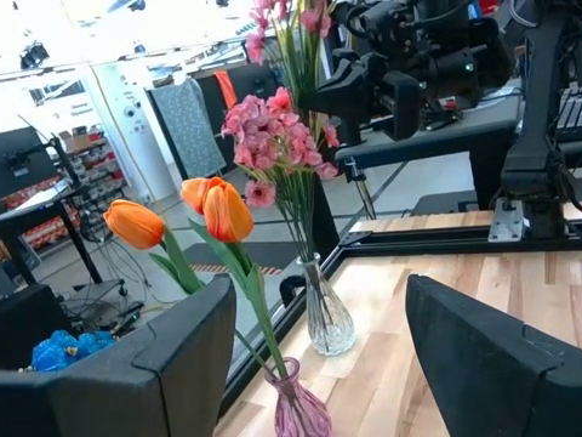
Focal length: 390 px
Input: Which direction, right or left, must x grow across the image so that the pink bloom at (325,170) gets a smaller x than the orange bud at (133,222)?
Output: left
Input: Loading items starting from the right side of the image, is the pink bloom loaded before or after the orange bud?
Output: before
